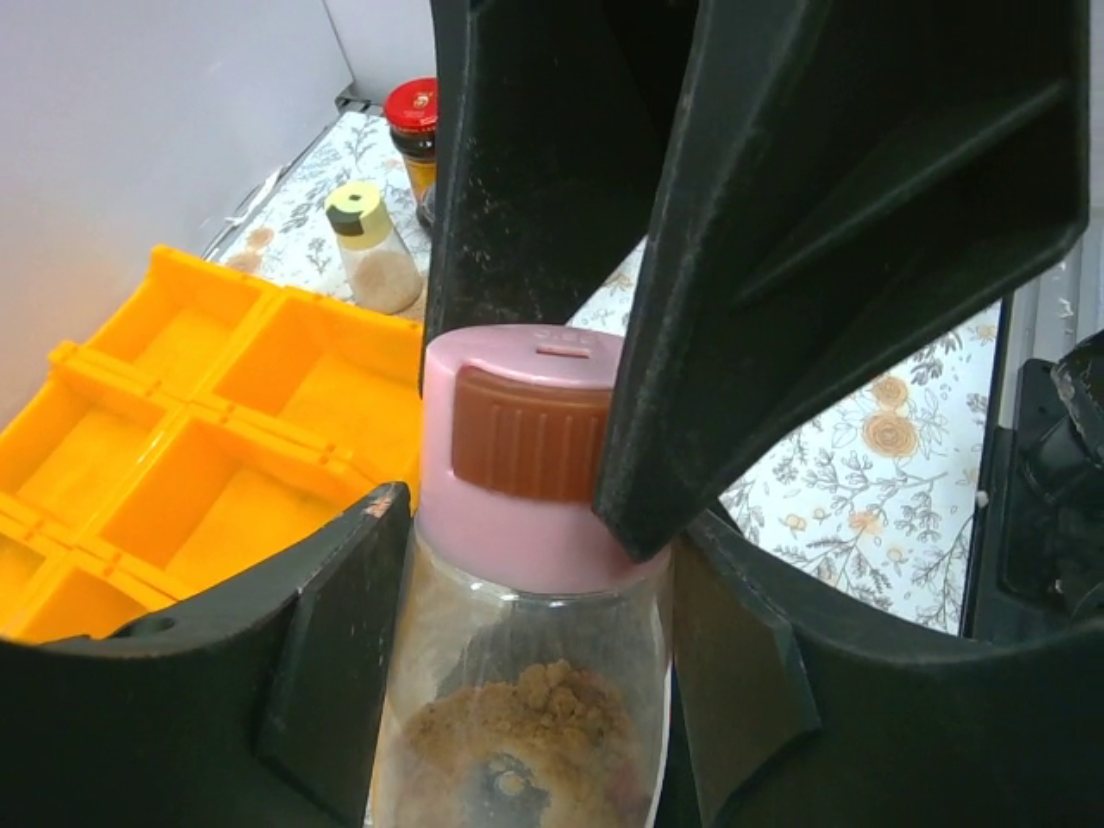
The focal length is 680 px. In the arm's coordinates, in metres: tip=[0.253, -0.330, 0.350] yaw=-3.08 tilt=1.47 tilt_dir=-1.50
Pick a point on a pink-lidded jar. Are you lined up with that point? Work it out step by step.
Pink-lidded jar: at (526, 708)
Going straight down, the gripper lands at: (532, 502)
Error right in the image ≈ 0.001 m
Error up in the image ≈ -0.045 m
Image right, in the arm's axes = (cos(yaw), sin(yaw)) = (cos(-3.08), sin(-3.08)) = (-0.998, -0.062)
Image up, in the arm's axes = (-sin(yaw), cos(yaw)) = (0.062, -0.998)
Move = error right × image right + error up × image up = 0.001 × (-0.998, -0.062) + (-0.045) × (0.062, -0.998) = (-0.004, 0.045) m
Target = tip + move = (0.253, -0.330) + (-0.004, 0.045) = (0.249, -0.285) m
Distance to move = √((-0.004)² + 0.045²) = 0.045 m
Lined up (within 0.02 m)? 0.045 ≥ 0.02, so no
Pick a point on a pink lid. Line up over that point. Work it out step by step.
Pink lid: at (514, 395)
Going straight down, the gripper lands at: (532, 502)
Error right in the image ≈ 0.002 m
Error up in the image ≈ -0.010 m, ignoring height (the point only appears above the landing spot because of the viewpoint)
Image right, in the arm's axes = (cos(yaw), sin(yaw)) = (cos(-3.08), sin(-3.08)) = (-0.998, -0.062)
Image up, in the arm's axes = (-sin(yaw), cos(yaw)) = (0.062, -0.998)
Move = error right × image right + error up × image up = 0.002 × (-0.998, -0.062) + (-0.010) × (0.062, -0.998) = (-0.003, 0.010) m
Target = tip + move = (0.253, -0.330) + (-0.003, 0.010) = (0.250, -0.320) m
Distance to move = √((-0.003)² + 0.010²) = 0.010 m
Lined up already (within 0.02 m)? 0.010 < 0.02, so yes
